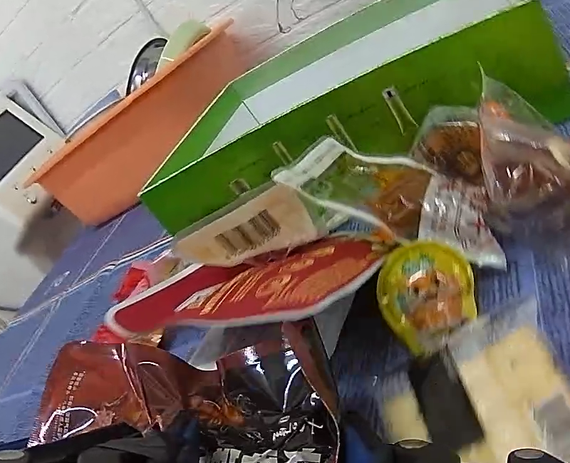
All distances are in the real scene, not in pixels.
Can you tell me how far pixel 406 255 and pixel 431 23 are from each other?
0.32 m

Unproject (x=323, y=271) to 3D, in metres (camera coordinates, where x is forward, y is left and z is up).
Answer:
(0.197, -0.014, -0.015)

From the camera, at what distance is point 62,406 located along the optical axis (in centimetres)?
16.8

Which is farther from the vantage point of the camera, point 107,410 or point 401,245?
point 401,245

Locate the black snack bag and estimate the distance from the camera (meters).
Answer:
[261,455], 0.134 meters

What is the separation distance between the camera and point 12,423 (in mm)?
380

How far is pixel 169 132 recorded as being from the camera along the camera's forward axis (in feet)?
1.92

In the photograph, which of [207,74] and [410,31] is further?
[207,74]

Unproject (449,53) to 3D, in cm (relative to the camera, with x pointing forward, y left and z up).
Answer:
(25.2, -8.3, 9.2)

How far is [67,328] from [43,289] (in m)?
0.22

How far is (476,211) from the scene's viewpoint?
19.7 cm

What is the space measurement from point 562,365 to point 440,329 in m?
0.05

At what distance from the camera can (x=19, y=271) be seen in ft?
2.77

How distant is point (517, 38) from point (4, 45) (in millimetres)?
917

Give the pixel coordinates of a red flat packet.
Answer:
(247, 291)

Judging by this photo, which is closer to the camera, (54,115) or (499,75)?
(499,75)

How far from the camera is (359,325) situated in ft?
0.76

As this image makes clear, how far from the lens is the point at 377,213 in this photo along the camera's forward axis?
0.22 meters

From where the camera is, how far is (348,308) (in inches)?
9.37
